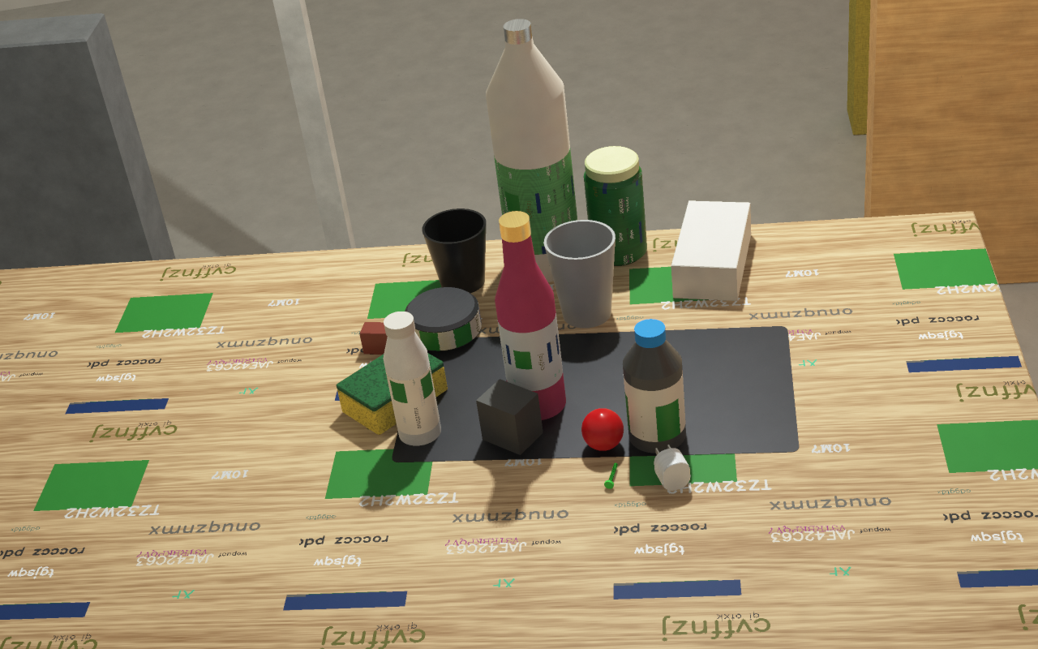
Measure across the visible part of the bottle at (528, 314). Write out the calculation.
Real span ≈ 5.9 cm
Opposite edges: (498, 319), (556, 311)
Apparent span = √((556 - 498)² + (319 - 311)²) = 59 px
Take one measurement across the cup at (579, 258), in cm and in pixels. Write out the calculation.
Real span ≈ 12.1 cm
Opposite edges: (579, 220), (579, 327)
Apparent span = 327 - 220 = 107 px
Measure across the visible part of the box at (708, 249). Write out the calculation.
Real span ≈ 8.1 cm
Opposite edges: (675, 248), (747, 252)
Apparent span = √((747 - 675)² + (252 - 248)²) = 72 px
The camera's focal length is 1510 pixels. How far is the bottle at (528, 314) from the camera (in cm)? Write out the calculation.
Distance = focal length · real span / apparent span = 1510 · 5.9 / 59 = 151.0 cm
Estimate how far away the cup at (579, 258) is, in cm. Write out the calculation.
Distance = focal length · real span / apparent span = 1510 · 12.1 / 107 = 170.8 cm
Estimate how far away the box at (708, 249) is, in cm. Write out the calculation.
Distance = focal length · real span / apparent span = 1510 · 8.1 / 72 = 169.9 cm
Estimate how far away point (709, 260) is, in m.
1.706
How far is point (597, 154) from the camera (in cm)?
175.6
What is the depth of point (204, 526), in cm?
150.7
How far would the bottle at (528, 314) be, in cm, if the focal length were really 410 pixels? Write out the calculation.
Distance = focal length · real span / apparent span = 410 · 5.9 / 59 = 41.0 cm
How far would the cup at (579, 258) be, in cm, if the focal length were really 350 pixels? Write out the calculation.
Distance = focal length · real span / apparent span = 350 · 12.1 / 107 = 39.6 cm
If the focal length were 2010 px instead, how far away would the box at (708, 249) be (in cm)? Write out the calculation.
Distance = focal length · real span / apparent span = 2010 · 8.1 / 72 = 226.1 cm
